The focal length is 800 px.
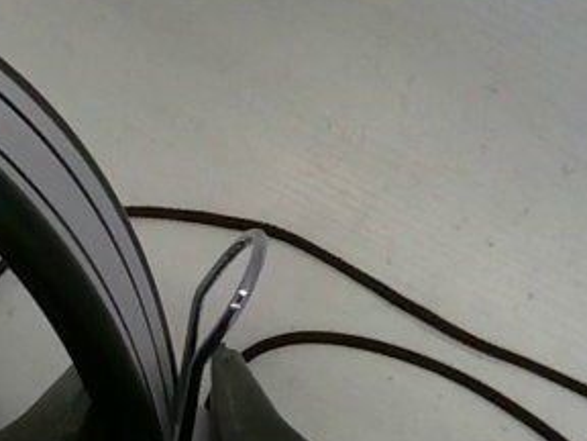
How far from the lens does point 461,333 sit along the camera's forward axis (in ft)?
0.995

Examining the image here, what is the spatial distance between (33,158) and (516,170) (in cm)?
23.5

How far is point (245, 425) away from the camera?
10.2cm

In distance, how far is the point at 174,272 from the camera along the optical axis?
307 mm

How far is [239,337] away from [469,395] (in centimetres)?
8.9

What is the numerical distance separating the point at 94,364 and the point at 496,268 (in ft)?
0.748

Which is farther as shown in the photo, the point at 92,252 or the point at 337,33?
the point at 337,33

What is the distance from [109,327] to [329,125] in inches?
8.54

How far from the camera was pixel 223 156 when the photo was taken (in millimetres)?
311

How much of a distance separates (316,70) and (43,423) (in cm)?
23.3

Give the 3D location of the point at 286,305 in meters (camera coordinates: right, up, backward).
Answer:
(-0.003, -0.033, -0.306)

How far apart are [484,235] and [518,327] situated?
0.036 m

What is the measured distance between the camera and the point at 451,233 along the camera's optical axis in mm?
308

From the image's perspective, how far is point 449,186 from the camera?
12.20 inches

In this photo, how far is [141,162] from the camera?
1.018 ft

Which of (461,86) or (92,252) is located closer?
(92,252)

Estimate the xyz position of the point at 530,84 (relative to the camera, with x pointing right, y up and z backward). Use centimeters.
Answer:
(8.7, 5.0, -31.3)

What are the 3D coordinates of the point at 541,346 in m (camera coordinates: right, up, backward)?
(0.091, -0.047, -0.305)

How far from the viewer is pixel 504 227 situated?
30.9cm

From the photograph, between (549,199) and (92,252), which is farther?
(549,199)

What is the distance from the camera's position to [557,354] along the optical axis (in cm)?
30.5
